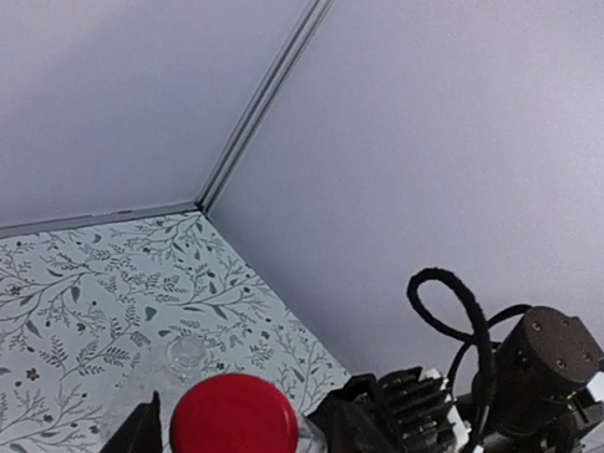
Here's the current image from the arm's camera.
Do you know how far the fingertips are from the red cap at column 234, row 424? 0.006 meters.
